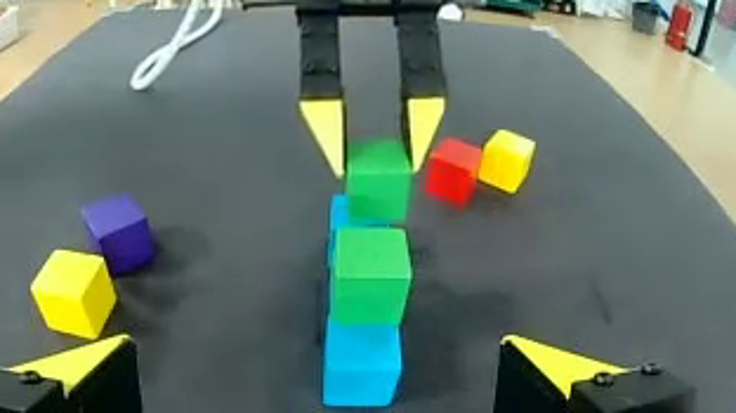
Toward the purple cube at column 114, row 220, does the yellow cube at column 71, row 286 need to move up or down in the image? up
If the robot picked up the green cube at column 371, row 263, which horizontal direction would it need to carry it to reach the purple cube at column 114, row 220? left
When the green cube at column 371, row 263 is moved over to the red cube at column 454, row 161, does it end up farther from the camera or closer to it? farther
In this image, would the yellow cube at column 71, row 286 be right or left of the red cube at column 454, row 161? left
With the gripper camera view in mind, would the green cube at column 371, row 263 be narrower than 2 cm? no
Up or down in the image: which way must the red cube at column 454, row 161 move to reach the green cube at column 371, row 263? down
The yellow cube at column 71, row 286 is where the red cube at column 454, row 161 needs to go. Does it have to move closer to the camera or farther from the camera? closer
